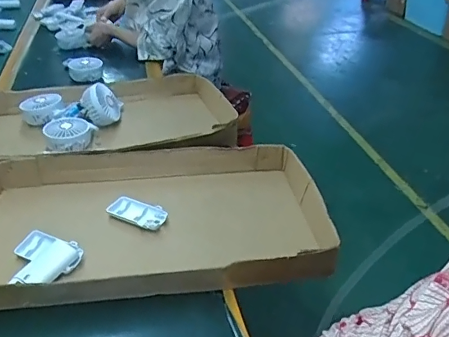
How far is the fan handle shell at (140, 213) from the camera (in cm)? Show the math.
Edge pixels: (108, 205), (165, 221)
True span ≈ 9.4 cm
Apparent span = √((165 - 108)² + (221 - 205)²) = 59 px
Focal length ≈ 450 px
Distance = focal length · true span / apparent span = 450 · 9.4 / 59 = 71.7 cm
